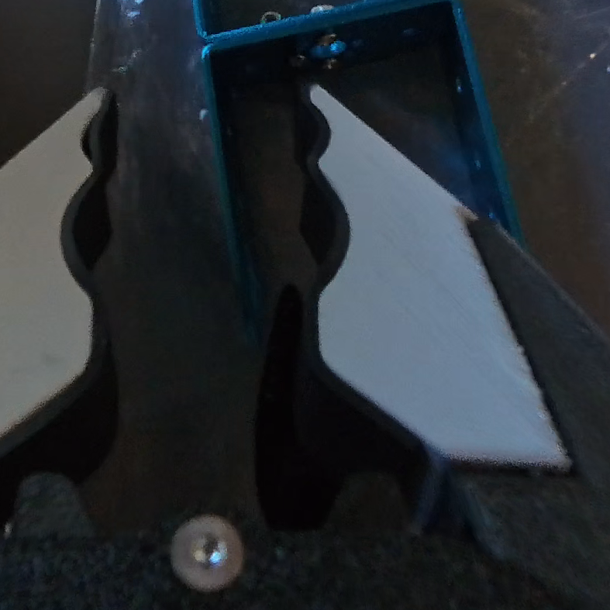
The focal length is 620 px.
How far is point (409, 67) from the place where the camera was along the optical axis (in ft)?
0.486

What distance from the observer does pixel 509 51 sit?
148mm

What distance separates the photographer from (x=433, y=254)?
91 mm

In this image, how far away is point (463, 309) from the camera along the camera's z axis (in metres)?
0.085
